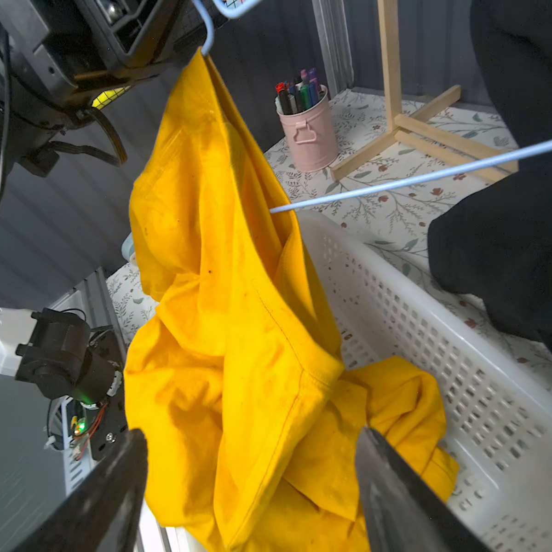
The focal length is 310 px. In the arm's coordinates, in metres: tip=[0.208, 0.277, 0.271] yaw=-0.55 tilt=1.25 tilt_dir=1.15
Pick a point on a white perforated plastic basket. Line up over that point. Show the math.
White perforated plastic basket: pixel (546, 485)
Spot straight below the gripper: (356, 531)
Error right in the image ≈ 0.129 m
Error up in the image ≈ 0.018 m
Image right, in the arm's axes = (cos(yaw), sin(yaw)) = (cos(-0.55), sin(-0.55)) = (0.853, -0.523)
Image up, in the arm's axes = (-sin(yaw), cos(yaw)) = (0.523, 0.853)
Move = error right * image right + error up * image up = 0.129 * (0.853, -0.523) + 0.018 * (0.523, 0.853) = (0.119, -0.052) m
New position = tip + move = (0.208, 0.277) + (0.119, -0.052) = (0.327, 0.225) m
Distance to move = sqrt(0.119^2 + (-0.052)^2) = 0.130 m
Already lined up (within 0.02 m)? 0.130 >= 0.02, so no
